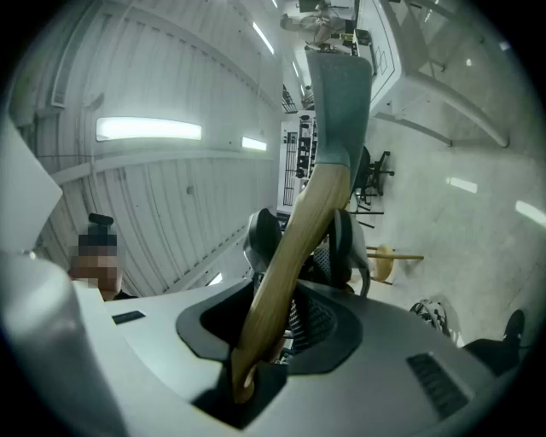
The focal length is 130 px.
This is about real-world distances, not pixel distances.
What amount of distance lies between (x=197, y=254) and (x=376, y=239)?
122.50 inches

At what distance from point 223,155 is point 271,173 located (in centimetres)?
293.6

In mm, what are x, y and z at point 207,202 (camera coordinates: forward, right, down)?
(2257, -1222, -269)

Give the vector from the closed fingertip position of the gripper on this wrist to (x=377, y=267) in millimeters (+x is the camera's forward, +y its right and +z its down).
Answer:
(858, 988, 421)

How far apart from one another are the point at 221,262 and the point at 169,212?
1.66 meters

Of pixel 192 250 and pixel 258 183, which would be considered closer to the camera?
pixel 192 250

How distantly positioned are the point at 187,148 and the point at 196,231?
4.585 ft

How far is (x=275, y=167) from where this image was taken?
5103 mm

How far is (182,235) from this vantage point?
1.85 meters

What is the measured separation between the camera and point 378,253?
3.491 feet

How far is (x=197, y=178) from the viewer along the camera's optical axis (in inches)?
76.16

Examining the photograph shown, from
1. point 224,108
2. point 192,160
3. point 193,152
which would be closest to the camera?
point 193,152

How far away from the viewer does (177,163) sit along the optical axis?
1536 millimetres

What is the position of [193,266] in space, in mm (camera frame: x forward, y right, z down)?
(2121, -1506, 941)

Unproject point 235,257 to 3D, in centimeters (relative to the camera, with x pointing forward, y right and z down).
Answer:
(336.1, -101.2, 110.4)

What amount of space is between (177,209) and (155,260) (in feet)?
2.69

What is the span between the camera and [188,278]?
1.89 metres

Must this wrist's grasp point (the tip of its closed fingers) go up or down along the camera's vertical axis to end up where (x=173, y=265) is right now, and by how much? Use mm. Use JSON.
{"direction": "down", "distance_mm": 726}

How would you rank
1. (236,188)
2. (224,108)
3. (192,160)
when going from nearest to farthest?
(192,160)
(224,108)
(236,188)

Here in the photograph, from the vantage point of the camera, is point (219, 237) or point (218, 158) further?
point (219, 237)

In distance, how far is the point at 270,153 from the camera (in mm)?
4389

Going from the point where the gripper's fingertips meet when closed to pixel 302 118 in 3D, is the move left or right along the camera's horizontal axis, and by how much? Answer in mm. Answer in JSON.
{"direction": "right", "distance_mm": 898}

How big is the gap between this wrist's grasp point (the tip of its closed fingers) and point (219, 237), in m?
2.92

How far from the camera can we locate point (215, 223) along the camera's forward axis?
255.2cm

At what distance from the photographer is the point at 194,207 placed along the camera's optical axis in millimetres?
2002

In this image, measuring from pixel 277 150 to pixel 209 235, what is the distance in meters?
4.22
